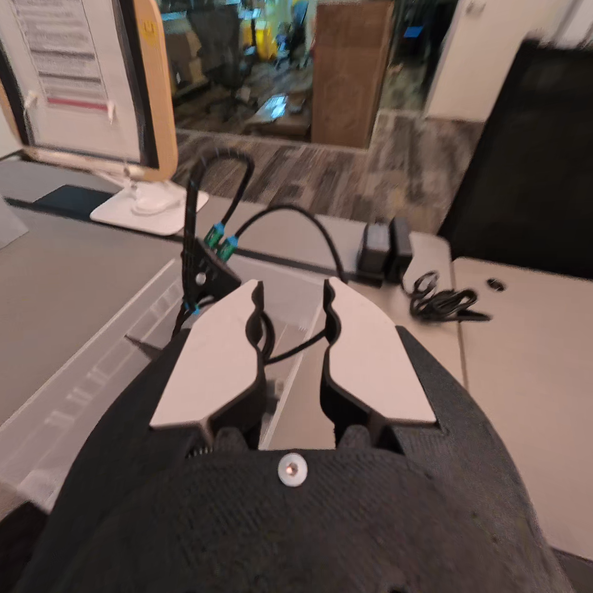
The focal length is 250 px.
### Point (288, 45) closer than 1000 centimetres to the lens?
Yes.

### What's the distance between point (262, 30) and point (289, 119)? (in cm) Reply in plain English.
Somewhere around 310 centimetres.

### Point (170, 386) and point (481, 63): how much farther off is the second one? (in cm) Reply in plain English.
Just about 261 centimetres.

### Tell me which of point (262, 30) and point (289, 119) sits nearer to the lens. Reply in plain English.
Point (289, 119).

